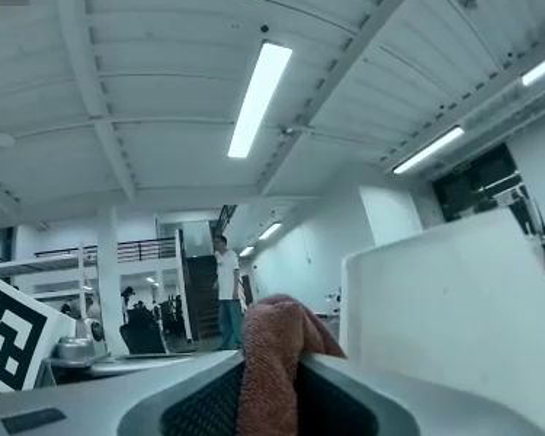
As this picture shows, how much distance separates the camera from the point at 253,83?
4.737 feet

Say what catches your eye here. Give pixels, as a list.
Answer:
- shade (458, 316)

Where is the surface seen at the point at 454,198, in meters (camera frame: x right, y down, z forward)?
(3.522, -0.476, 3.621)

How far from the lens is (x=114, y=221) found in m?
2.73

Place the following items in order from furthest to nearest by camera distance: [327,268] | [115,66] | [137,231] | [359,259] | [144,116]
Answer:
[137,231] > [327,268] > [144,116] > [115,66] > [359,259]

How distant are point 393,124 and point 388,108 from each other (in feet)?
1.17

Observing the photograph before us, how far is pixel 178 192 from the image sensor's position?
317.1cm

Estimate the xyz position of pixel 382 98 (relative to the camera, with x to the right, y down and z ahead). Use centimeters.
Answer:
(123.9, -138.9, 225.1)

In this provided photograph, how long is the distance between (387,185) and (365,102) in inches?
66.81

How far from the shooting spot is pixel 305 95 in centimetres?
211.2

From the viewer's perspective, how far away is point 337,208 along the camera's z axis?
365.9 centimetres

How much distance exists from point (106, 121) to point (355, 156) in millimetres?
3203

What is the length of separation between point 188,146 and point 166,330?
497.1cm

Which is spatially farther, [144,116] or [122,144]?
[122,144]

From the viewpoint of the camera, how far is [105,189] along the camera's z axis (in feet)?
8.93

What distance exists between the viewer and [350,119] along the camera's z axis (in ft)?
8.42

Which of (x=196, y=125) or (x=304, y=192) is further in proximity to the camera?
(x=304, y=192)

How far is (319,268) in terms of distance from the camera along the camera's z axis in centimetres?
414.2
